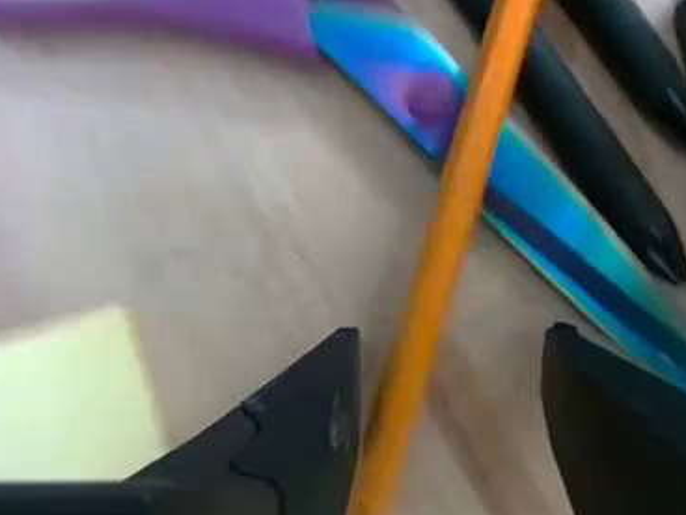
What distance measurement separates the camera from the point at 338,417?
8.2 cm

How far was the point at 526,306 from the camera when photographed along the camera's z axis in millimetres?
120

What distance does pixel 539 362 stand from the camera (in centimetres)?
11.9

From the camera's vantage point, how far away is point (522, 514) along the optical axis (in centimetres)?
11.6

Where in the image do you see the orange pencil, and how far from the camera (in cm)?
(455, 222), 11.1 cm

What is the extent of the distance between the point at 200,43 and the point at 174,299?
0.052m

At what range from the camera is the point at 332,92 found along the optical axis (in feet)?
0.410

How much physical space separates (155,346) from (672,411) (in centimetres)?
9.3

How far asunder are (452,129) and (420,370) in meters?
0.047

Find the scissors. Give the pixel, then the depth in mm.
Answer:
[278,6], 122 mm

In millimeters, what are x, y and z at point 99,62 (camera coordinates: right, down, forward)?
(-48, -39, 126)

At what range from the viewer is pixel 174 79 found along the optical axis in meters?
0.126

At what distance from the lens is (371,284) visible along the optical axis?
0.398 feet

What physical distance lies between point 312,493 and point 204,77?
87 mm

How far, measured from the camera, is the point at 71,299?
12.4 cm

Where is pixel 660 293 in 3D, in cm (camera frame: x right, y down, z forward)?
(6.3, 0.7, 11.4)
